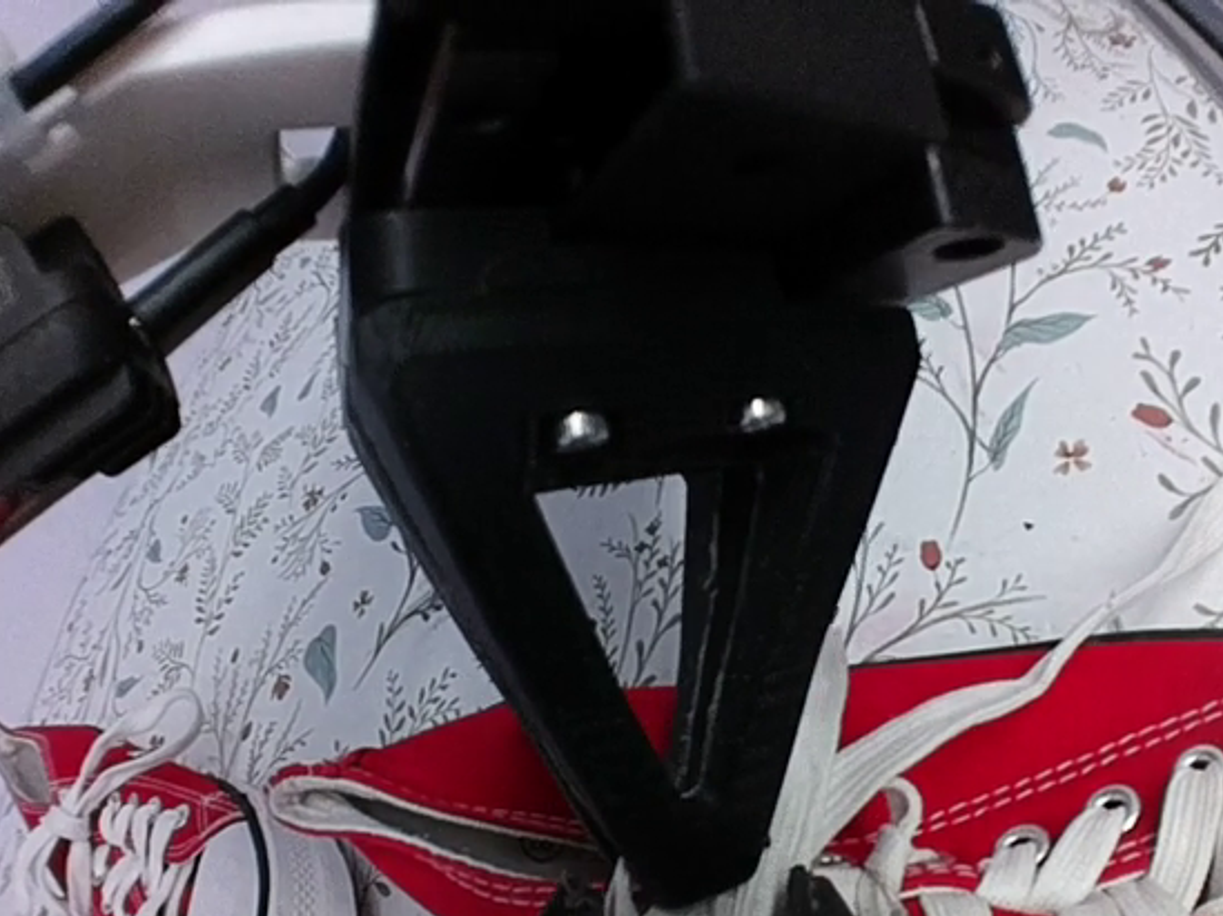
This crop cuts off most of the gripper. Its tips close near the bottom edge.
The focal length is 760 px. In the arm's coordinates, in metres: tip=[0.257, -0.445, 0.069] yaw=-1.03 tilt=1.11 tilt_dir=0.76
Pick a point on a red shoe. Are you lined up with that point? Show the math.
Red shoe: pixel (161, 868)
Going straight down, the gripper lands at: (695, 908)
Gap right in the image ≈ -0.185 m
Gap up in the image ≈ 0.005 m
Image right, in the arm's axes = (cos(yaw), sin(yaw)) = (cos(-1.03), sin(-1.03)) = (0.515, -0.857)
Image up, in the arm's axes = (-sin(yaw), cos(yaw)) = (0.857, 0.515)
Move = gap right × image right + gap up × image up = -0.185 × (0.515, -0.857) + 0.005 × (0.857, 0.515) = (-0.091, 0.161) m
New position = tip + move = (0.257, -0.445) + (-0.091, 0.161) = (0.166, -0.284) m
Distance to move = √((-0.091)² + 0.161²) = 0.185 m
Lined up (within 0.02 m)? 0.185 ≥ 0.02, so no
